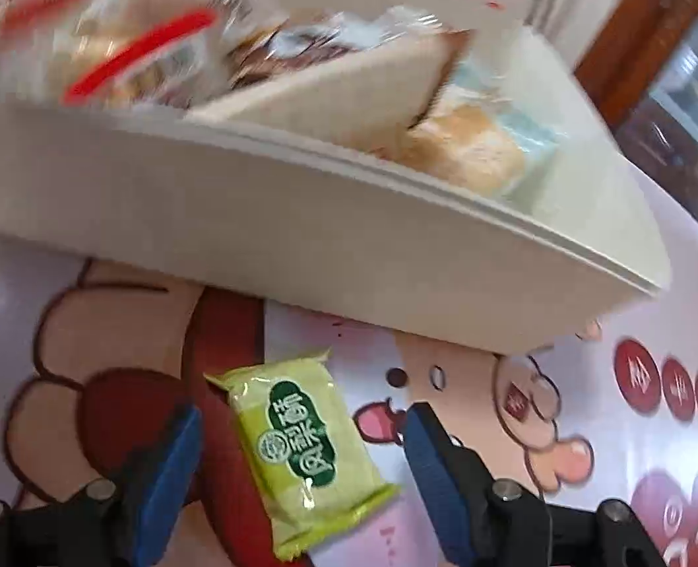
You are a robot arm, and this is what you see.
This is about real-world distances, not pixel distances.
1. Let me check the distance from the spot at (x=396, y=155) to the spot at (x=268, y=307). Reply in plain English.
A string stretched from the spot at (x=396, y=155) to the spot at (x=268, y=307) would measure 9.0 cm.
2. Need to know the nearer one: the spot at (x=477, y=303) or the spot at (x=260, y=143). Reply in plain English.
Of the spot at (x=477, y=303) and the spot at (x=260, y=143), the lower depth value goes to the spot at (x=260, y=143).
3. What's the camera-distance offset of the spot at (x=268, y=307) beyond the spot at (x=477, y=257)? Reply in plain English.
The range offset of the spot at (x=268, y=307) beyond the spot at (x=477, y=257) is 4.5 cm.
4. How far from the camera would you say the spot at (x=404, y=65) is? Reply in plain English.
Along the camera's viewing axis, the spot at (x=404, y=65) is 13.2 cm out.
